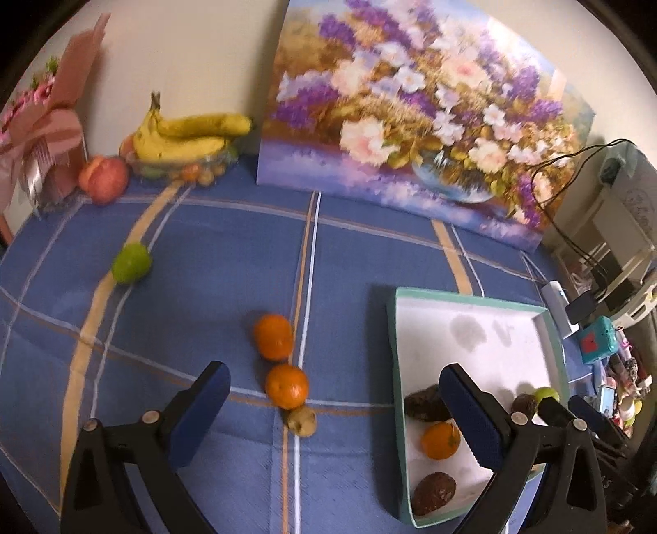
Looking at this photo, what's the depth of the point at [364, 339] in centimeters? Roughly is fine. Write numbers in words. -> twenty-four centimetres
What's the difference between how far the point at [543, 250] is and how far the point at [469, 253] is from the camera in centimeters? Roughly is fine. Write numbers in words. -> twelve centimetres
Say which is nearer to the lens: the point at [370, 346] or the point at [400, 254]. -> the point at [370, 346]
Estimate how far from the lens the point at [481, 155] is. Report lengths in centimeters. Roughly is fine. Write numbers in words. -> thirty-one centimetres
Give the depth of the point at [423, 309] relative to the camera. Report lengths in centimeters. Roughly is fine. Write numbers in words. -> twenty-seven centimetres
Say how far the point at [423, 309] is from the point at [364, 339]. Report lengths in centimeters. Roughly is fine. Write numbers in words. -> eight centimetres
